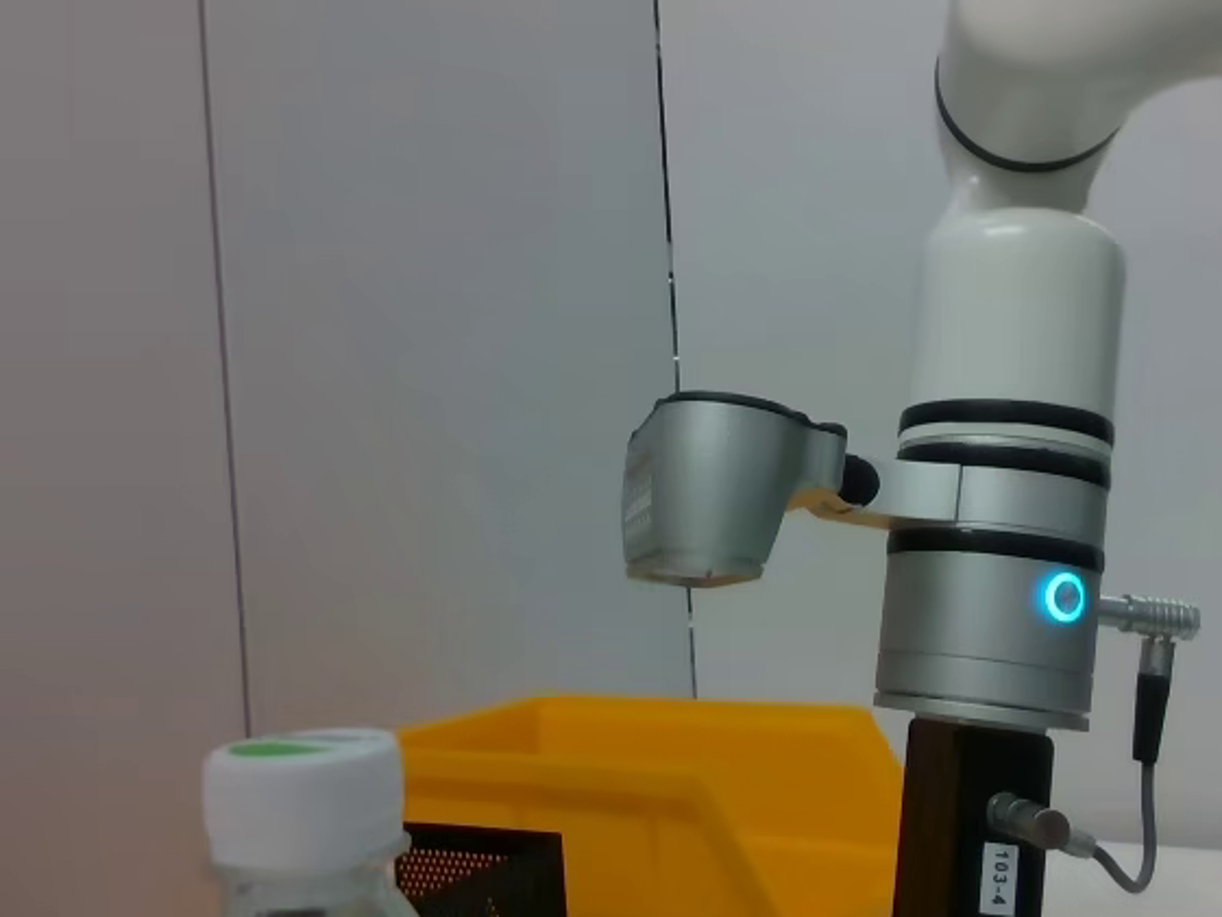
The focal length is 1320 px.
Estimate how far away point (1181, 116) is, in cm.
78.7
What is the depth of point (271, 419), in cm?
60.5
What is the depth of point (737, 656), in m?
0.918
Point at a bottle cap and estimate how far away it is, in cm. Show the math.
Position in the image: (297, 804)
Edge pixels: (205, 801), (401, 801)
Apparent span = 401 - 205 = 196 px
Physical span ~ 3.0 cm
Distance = focal length * physical span / apparent span = 1320 * 3.0 / 196 = 20.2 cm
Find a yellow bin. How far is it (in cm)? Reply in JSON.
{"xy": [728, 828], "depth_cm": 45.7}
